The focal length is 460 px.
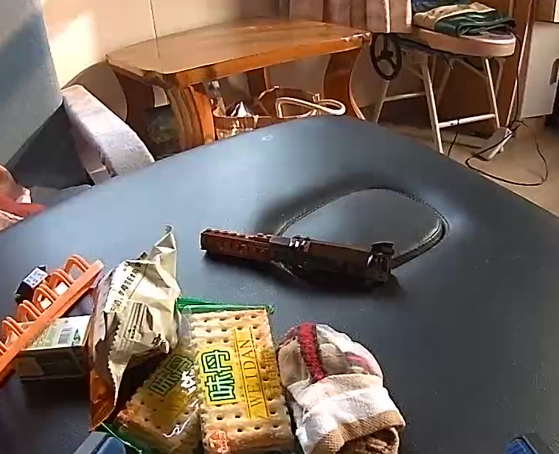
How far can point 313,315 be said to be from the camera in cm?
31.6

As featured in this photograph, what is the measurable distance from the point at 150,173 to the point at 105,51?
2.989 ft

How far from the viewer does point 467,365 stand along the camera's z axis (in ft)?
0.87

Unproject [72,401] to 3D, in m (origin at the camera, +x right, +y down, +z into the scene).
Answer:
(-0.142, 0.112, 0.267)

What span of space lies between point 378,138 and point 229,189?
0.700 ft

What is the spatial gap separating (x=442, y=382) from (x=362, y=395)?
80mm

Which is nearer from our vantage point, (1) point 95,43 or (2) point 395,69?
(1) point 95,43

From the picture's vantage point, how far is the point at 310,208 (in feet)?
1.43

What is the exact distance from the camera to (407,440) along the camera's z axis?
226mm

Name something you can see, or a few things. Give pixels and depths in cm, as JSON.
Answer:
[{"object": "crumpled snack bag", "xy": [135, 328], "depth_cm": 23.0}, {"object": "dark toy train", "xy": [297, 254], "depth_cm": 35.1}, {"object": "orange plastic rack", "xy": [35, 328], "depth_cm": 28.0}, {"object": "small carton", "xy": [57, 357], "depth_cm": 27.3}, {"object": "striped sock", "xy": [341, 409], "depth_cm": 20.1}, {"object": "black padded tabletop", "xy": [500, 317], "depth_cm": 29.8}]

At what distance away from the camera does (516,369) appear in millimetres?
258

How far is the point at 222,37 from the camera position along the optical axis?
3.675 ft

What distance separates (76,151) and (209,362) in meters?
0.88

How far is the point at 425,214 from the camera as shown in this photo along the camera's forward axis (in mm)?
415

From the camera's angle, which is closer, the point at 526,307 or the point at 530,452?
the point at 530,452

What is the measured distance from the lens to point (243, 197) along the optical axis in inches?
18.22

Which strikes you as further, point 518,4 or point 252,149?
point 518,4

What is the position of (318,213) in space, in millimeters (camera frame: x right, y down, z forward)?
(37, -13, 428)
